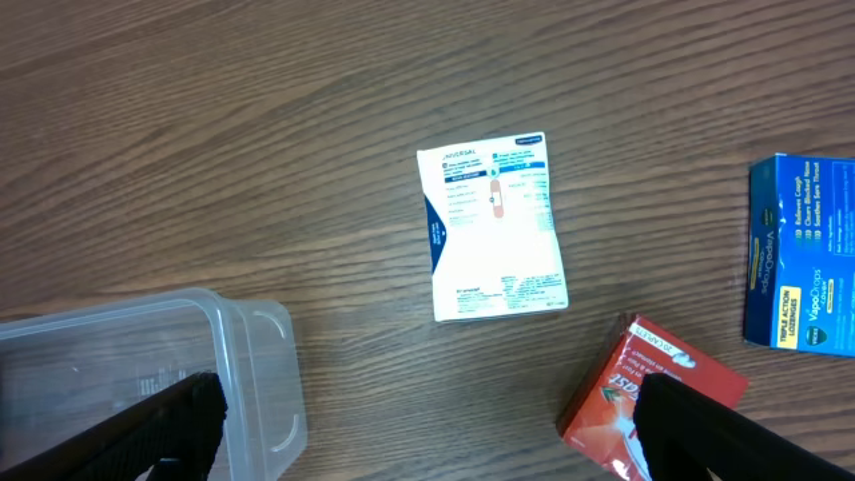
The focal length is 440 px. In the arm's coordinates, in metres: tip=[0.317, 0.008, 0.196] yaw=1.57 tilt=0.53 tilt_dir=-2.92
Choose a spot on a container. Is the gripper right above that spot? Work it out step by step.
Container: at (94, 358)
Going straight down, the gripper lands at: (461, 321)
Offset right in the image ≈ -0.292 m
Offset up in the image ≈ -0.039 m
Image right, in the arm's axes = (cos(yaw), sin(yaw)) = (cos(1.57), sin(1.57)) = (0.001, 1.000)
Image up, in the arm's axes = (-sin(yaw), cos(yaw)) = (-1.000, 0.001)
Move = offset right * image right + offset up * image up = -0.292 * (0.001, 1.000) + (-0.039) * (-1.000, 0.001) = (0.039, -0.292) m
Goal = tip + move = (0.317, 0.008) + (0.039, -0.292) = (0.356, -0.284) m
Distance to move = sqrt(0.039^2 + (-0.292)^2) = 0.295 m
Lined up (within 0.02 m)? 0.295 >= 0.02, so no
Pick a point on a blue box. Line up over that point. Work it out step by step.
Blue box: at (799, 299)
Going straight down, the gripper lands at: (461, 321)
Offset right in the image ≈ 0.190 m
Offset up in the image ≈ 0.014 m
Image right, in the arm's axes = (cos(yaw), sin(yaw)) = (cos(1.57), sin(1.57)) = (0.001, 1.000)
Image up, in the arm's axes = (-sin(yaw), cos(yaw)) = (-1.000, 0.001)
Move = offset right * image right + offset up * image up = 0.190 * (0.001, 1.000) + 0.014 * (-1.000, 0.001) = (-0.014, 0.190) m
Goal = tip + move = (0.317, 0.008) + (-0.014, 0.190) = (0.303, 0.198) m
Distance to move = sqrt((-0.014)^2 + 0.190^2) = 0.191 m
Lined up before the move (within 0.02 m)? 0.191 >= 0.02, so no
